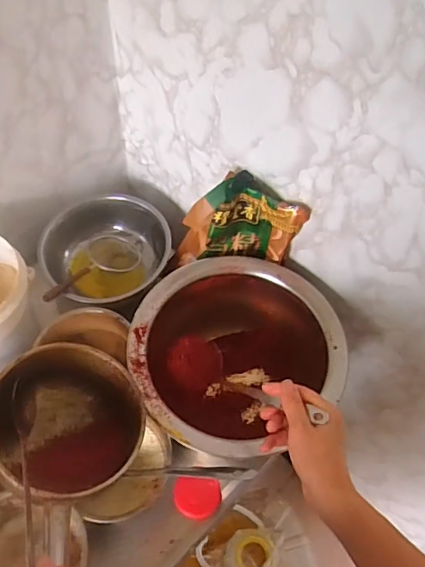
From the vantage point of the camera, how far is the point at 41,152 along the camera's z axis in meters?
0.801

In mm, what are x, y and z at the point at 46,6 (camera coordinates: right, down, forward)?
(-219, -366, 650)

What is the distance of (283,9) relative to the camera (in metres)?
0.511

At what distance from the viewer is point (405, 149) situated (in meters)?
0.505

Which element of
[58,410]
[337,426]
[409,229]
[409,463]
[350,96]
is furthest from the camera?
[409,463]

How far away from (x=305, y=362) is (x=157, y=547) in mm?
342

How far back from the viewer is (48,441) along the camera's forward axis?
60.3 cm

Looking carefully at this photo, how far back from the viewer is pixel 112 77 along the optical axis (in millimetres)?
805

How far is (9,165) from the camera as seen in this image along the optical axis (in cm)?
76.5

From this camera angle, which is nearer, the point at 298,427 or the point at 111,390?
the point at 298,427

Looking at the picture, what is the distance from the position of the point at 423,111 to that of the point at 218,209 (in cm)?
29.7

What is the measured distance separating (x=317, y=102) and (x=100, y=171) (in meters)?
0.516

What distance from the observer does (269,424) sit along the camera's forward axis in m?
0.504

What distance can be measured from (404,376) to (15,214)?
2.256 ft

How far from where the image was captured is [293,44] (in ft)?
1.728

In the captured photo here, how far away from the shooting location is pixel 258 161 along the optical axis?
683 mm

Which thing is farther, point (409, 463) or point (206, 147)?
point (409, 463)

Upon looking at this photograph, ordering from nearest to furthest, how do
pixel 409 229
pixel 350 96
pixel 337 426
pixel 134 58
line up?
pixel 337 426 < pixel 350 96 < pixel 409 229 < pixel 134 58

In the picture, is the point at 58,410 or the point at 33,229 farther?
the point at 33,229

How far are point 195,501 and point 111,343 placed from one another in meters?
0.290

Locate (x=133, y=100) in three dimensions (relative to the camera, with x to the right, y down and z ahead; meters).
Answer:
(-0.132, -0.306, 0.822)

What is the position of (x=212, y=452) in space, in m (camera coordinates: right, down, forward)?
(0.001, 0.212, 0.612)

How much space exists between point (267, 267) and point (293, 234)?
0.212 ft
